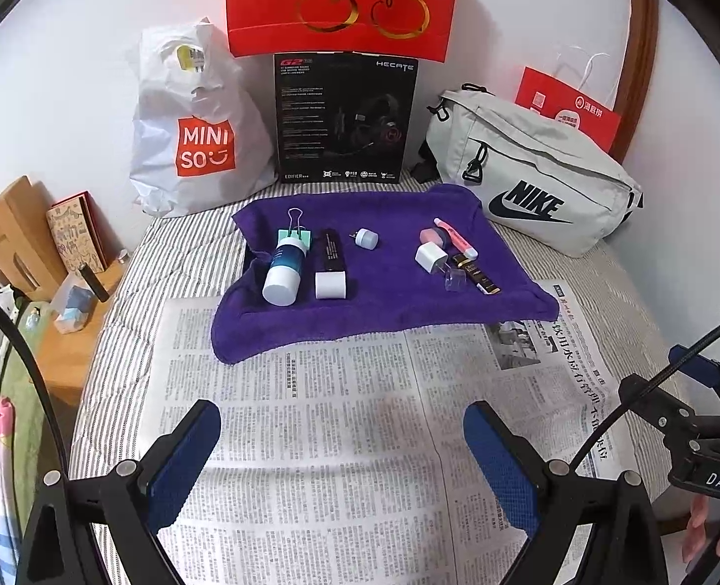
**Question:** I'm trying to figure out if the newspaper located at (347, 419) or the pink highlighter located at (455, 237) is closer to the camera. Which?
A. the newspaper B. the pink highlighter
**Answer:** A. the newspaper

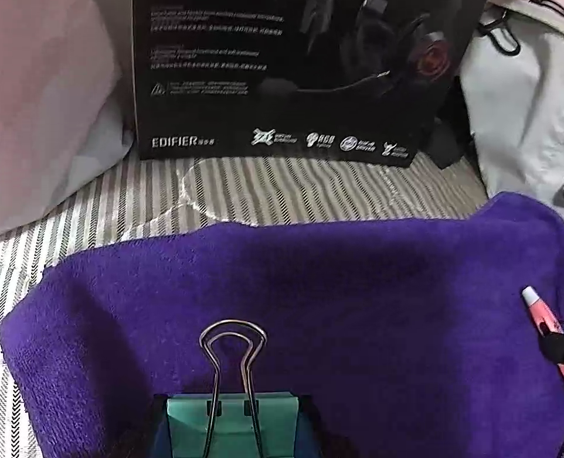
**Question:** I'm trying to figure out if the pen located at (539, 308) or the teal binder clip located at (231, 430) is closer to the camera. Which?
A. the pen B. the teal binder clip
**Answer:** B. the teal binder clip

